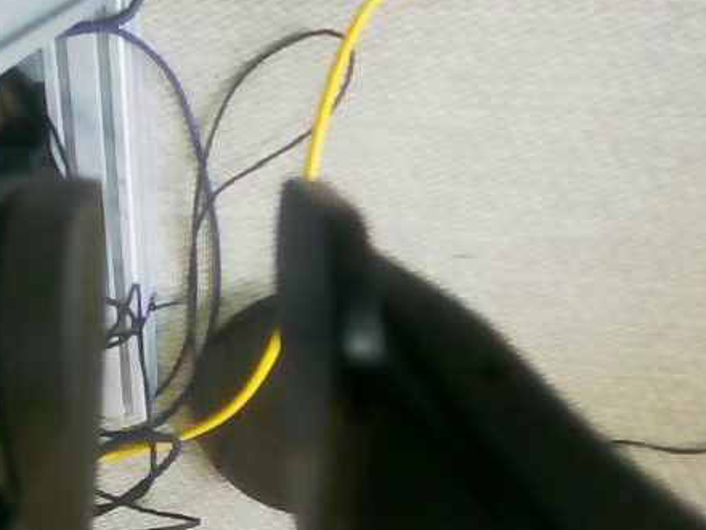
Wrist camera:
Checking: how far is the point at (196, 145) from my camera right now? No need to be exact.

29in.

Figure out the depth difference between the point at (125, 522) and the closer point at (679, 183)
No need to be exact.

6in.

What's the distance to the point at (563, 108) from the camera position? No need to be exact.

28in.

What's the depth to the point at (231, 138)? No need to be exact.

29in.

